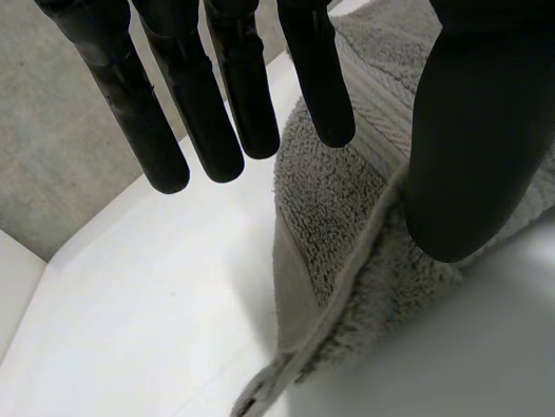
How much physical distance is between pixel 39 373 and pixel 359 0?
1.991 ft

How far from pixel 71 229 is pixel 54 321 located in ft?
0.908

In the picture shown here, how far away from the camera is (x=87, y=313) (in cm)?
38.2

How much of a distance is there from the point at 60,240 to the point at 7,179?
0.378 ft

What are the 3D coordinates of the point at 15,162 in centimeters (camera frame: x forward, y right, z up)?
(62.1, -38.2, 6.8)

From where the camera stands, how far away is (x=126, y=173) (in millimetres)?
673

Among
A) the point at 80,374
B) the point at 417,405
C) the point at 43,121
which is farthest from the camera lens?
the point at 43,121

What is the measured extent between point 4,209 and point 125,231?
11.07 inches

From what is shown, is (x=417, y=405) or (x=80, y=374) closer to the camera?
(x=417, y=405)

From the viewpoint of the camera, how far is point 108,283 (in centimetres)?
40.0

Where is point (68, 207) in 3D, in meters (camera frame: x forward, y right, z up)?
(0.662, -0.326, 0.002)

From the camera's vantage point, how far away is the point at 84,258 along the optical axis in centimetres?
51.6

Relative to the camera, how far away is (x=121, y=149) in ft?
2.163

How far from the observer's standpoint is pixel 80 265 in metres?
0.508

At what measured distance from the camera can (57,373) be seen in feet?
1.093

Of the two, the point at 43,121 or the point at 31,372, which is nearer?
the point at 31,372

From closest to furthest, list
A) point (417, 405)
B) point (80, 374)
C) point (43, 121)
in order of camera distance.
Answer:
point (417, 405) < point (80, 374) < point (43, 121)

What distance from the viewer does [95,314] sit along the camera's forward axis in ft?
1.203

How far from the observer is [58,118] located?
24.42 inches

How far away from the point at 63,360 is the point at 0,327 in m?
0.205

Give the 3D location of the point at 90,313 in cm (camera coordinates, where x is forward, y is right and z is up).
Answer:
(37.6, -16.6, -9.3)

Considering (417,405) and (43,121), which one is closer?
(417,405)
